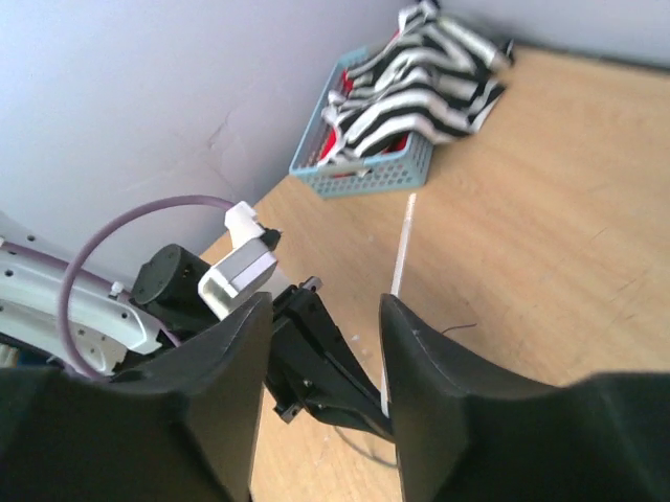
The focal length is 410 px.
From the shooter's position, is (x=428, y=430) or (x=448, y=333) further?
(x=448, y=333)

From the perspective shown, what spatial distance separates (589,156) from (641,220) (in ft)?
0.36

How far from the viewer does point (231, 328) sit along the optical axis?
10.6cm

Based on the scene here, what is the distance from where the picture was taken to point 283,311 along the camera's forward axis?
0.30 m

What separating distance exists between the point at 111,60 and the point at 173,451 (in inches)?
29.65

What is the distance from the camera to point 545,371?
0.39 metres

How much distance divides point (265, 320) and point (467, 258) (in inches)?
16.15

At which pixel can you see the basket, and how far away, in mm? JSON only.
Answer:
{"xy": [366, 173], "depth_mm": 613}

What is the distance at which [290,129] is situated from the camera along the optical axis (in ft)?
2.80

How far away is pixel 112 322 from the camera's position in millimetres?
369

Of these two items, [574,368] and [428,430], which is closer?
[428,430]

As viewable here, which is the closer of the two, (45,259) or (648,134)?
(45,259)

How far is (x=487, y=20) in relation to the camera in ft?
2.42

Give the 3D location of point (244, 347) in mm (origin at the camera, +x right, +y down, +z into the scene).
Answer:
(-24, 24, 106)

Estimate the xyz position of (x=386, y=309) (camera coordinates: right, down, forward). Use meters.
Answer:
(0.016, 0.018, 0.136)

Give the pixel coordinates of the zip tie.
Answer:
[403,246]

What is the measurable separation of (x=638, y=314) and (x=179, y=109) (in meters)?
0.73

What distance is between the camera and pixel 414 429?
0.09 meters

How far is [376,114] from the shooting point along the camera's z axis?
0.59m
